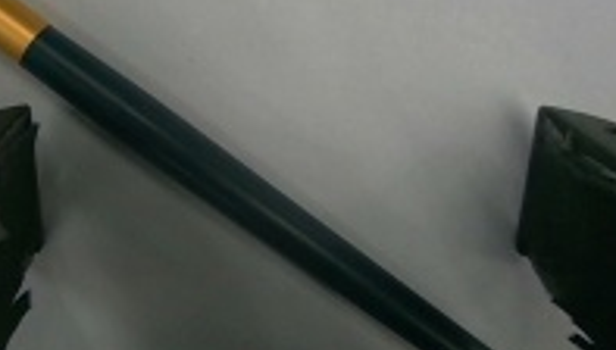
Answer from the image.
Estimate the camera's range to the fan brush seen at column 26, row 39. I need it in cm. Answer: 9.3 centimetres
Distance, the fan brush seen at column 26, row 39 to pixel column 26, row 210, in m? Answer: 0.027 metres
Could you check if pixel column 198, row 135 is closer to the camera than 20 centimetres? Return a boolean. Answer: true
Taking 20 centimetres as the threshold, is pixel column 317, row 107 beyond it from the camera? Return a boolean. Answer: false
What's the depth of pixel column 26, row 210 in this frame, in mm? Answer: 82 millimetres
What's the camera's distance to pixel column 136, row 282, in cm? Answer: 10.4 centimetres
